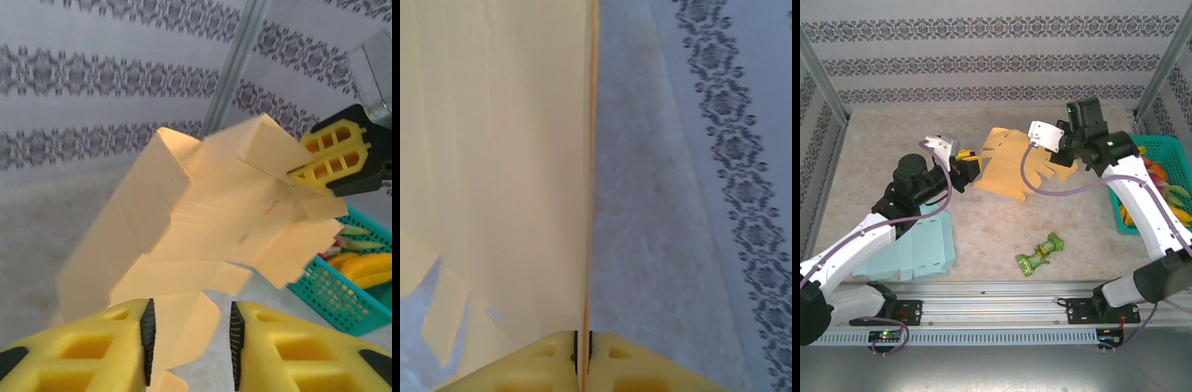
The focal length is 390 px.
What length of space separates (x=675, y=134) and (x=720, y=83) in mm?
88

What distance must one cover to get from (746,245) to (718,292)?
0.084 metres

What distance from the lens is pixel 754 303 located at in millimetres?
554

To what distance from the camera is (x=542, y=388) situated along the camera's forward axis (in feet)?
0.227

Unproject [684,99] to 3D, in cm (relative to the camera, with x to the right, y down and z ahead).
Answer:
(12.1, -13.3, 54.5)

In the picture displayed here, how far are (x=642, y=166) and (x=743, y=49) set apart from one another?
179mm

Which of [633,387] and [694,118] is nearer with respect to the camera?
[633,387]

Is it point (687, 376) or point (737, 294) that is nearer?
point (687, 376)

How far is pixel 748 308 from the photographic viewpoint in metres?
0.564

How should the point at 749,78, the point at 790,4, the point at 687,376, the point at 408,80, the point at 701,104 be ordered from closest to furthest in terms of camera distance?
the point at 687,376 → the point at 408,80 → the point at 790,4 → the point at 749,78 → the point at 701,104

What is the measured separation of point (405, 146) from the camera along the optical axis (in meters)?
0.206

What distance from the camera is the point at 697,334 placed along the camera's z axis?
53.5 cm

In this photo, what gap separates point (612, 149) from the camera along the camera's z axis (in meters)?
0.475

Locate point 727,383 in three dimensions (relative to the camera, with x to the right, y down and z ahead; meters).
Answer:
(0.191, 0.272, 0.564)

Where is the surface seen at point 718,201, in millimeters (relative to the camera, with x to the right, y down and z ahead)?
(171, 8, 551)

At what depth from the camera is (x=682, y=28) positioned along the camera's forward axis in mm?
516

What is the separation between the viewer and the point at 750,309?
0.561 meters

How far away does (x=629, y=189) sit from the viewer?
1.593 feet

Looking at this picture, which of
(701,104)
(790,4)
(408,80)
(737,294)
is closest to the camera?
(408,80)

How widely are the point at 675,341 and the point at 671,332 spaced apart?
0.049 feet

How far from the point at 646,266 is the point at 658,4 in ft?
1.142

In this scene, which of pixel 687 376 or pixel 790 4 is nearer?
pixel 687 376
